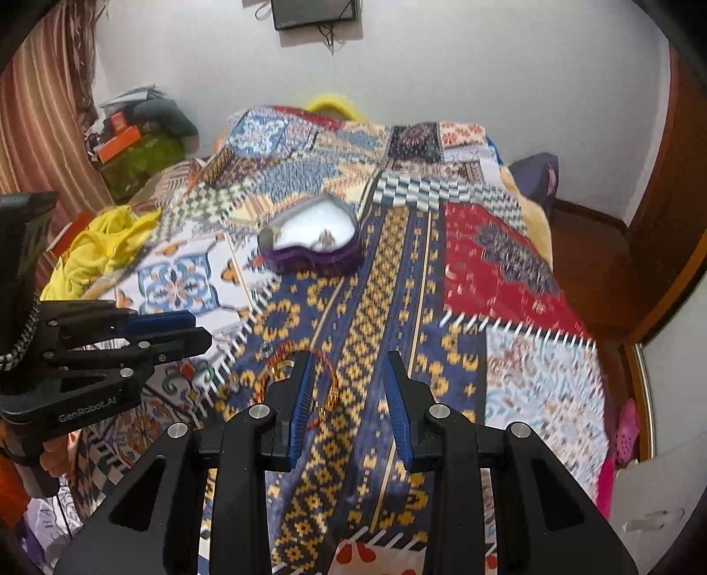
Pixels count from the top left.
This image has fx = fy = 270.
Q1. Quick one: the surface at (515, 197) or the surface at (500, 395), which is farther out from the camera?
A1. the surface at (515, 197)

Q2. The surface at (119, 285) — depth?
A2. 9.0 in

Q3. I need to know which is nearer the camera, the surface at (249, 341) or the surface at (276, 509).
A3. the surface at (276, 509)

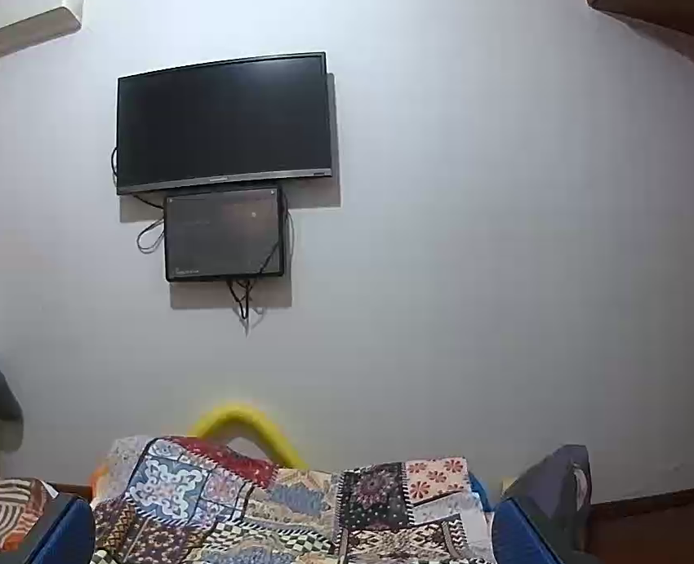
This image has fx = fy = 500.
Q4. The surface at (349, 207) — depth?
A4. 65.4 in

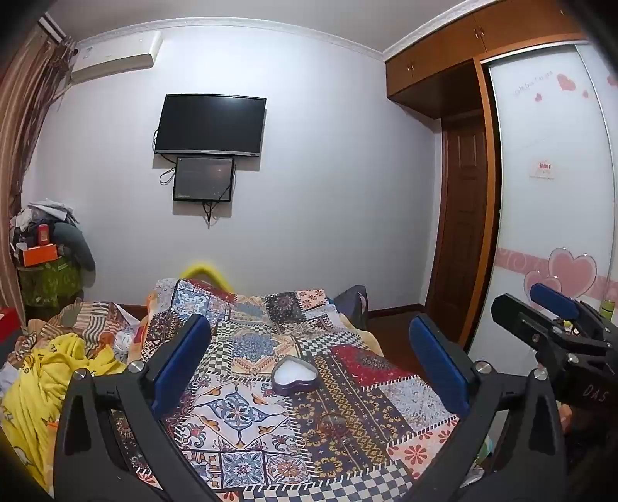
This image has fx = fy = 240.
Q5. The surface at (265, 79) — depth?
A5. 56.1 in

